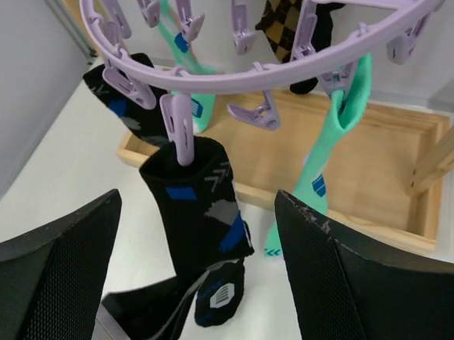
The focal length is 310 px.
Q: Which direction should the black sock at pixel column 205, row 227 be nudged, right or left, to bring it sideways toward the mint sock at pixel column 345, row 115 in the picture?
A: right
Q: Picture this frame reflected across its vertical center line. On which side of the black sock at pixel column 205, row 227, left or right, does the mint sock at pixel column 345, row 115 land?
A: left
